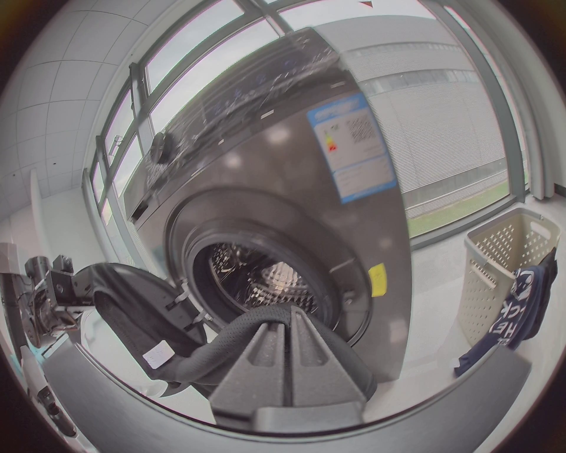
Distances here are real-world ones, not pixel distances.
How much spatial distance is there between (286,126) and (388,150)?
11.5 cm

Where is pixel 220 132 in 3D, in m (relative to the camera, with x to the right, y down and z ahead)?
(-0.082, -0.122, 0.171)

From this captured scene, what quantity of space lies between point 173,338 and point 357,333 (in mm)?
440

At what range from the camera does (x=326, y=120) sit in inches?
5.55

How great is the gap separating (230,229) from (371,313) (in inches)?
10.47

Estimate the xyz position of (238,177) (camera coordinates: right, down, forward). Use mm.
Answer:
(-58, -65, 192)

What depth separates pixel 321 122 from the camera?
0.468 ft

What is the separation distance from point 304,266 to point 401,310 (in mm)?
181

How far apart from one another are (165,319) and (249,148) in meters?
0.436

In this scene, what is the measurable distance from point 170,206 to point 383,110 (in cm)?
112.5

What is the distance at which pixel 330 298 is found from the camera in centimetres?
22.5

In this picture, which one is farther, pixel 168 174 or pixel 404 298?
pixel 168 174

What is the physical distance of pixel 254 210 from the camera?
21.3cm

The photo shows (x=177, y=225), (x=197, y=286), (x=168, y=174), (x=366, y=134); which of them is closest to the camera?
(x=366, y=134)

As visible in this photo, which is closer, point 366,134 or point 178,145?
point 366,134

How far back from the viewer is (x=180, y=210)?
25.3 centimetres

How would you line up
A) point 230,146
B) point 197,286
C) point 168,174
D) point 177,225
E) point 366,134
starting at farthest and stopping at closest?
point 197,286 > point 177,225 > point 168,174 > point 230,146 > point 366,134

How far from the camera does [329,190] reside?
0.167 m

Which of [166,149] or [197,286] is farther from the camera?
[197,286]

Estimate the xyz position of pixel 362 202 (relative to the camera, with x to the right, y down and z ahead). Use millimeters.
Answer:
(90, -28, 161)

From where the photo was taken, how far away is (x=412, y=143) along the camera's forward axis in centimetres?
68.5

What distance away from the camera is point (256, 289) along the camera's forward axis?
0.603 metres

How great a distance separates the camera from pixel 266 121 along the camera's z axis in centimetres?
15.6
